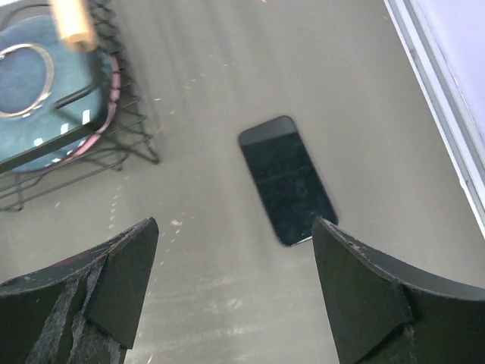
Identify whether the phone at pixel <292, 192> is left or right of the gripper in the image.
right
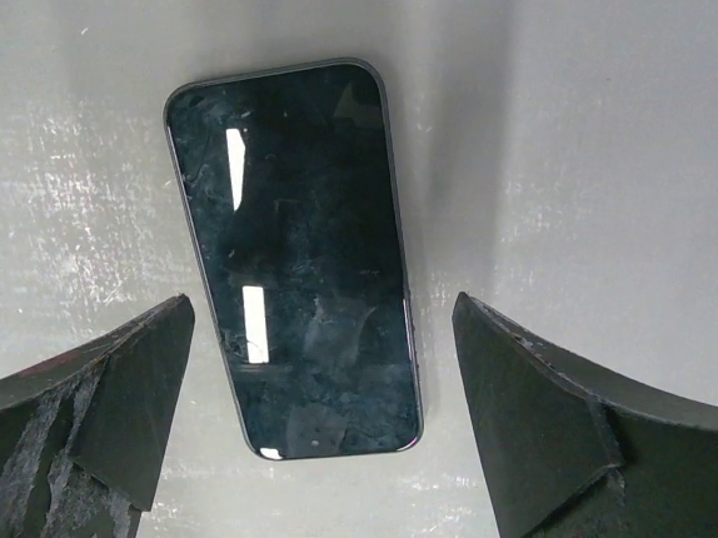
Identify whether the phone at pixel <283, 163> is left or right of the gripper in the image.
left
